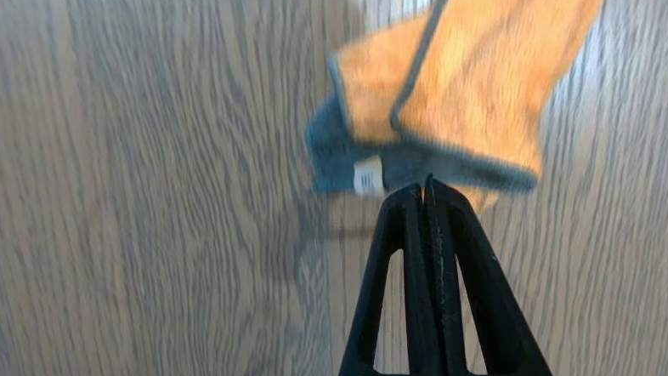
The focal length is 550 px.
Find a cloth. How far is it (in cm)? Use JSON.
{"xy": [463, 84], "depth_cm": 27.6}
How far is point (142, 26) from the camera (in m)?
0.312
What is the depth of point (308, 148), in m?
0.334
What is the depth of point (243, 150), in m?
0.336
